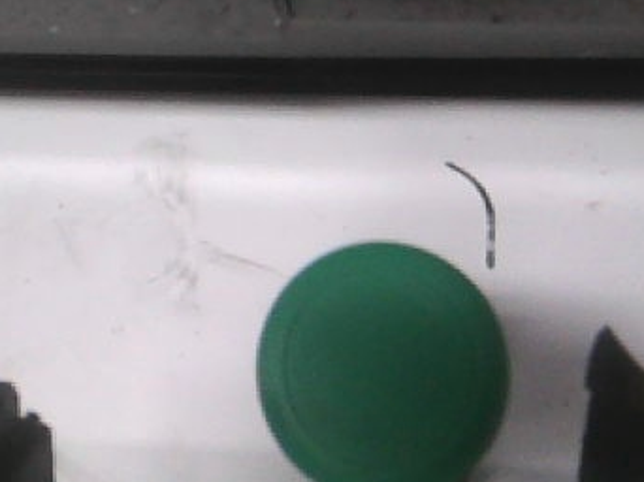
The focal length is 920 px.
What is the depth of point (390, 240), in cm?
22.2
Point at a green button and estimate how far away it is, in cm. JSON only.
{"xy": [383, 375], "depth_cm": 13.8}
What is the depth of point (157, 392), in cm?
21.4
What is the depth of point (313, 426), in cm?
13.7
